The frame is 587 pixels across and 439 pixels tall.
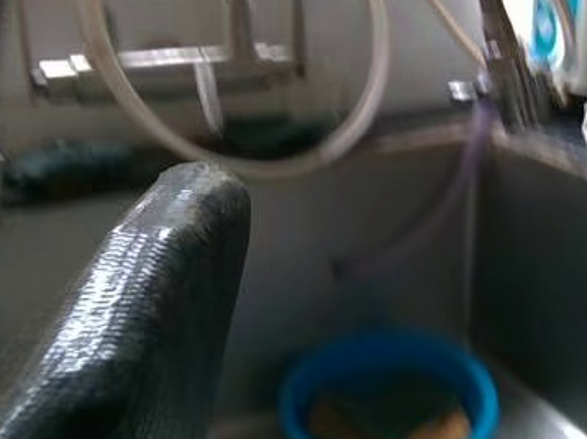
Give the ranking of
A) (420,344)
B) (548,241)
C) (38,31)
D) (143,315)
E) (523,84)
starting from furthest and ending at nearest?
(420,344) > (548,241) > (38,31) > (523,84) > (143,315)

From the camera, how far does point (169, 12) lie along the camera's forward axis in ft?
1.60

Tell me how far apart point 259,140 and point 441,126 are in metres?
0.16

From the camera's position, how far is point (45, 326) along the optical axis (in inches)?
2.59

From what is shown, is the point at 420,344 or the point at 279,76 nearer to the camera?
the point at 279,76

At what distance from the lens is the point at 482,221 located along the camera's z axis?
565 millimetres

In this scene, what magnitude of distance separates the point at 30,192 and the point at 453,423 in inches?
13.60

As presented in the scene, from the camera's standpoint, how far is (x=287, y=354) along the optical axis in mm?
556

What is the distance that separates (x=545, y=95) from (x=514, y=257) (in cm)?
19.0

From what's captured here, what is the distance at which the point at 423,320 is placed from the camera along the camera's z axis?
602 millimetres

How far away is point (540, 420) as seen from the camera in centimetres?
53.0

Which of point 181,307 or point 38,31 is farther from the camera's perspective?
point 38,31

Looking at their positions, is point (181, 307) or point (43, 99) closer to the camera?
point (181, 307)

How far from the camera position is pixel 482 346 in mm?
603

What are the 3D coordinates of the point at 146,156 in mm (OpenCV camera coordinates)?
(-100, -45, 468)

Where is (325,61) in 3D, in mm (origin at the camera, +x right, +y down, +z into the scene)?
(26, -128, 518)

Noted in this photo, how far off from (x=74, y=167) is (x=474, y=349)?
385 millimetres

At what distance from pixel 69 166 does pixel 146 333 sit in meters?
0.41

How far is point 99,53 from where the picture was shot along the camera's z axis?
427 mm

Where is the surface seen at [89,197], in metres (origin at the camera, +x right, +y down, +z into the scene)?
(-0.132, -0.016, 0.452)

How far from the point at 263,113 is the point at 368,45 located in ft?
0.36

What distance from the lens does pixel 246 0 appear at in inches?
18.11

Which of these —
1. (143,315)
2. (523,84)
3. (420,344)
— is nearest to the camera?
(143,315)
